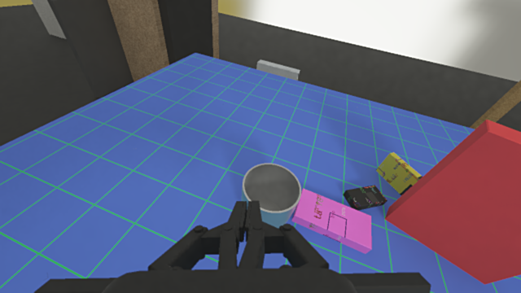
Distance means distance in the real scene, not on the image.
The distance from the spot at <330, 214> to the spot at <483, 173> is 14.6 cm.
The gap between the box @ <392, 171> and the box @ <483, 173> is 3.1 cm.
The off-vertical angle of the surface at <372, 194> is 90°.
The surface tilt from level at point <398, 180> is 90°.
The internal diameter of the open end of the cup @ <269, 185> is 5.7 cm.
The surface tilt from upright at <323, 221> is 89°.
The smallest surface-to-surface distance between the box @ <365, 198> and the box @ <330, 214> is 0.7 cm.
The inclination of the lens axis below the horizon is 43°.
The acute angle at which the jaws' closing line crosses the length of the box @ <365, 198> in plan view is 14°.
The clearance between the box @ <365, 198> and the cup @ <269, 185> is 9.8 cm.
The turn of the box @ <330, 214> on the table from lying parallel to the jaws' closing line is 23°.
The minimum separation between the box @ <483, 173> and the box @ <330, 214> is 3.0 cm.
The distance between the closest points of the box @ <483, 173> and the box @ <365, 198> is 0.8 cm.
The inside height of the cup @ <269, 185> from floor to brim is 6.2 cm.
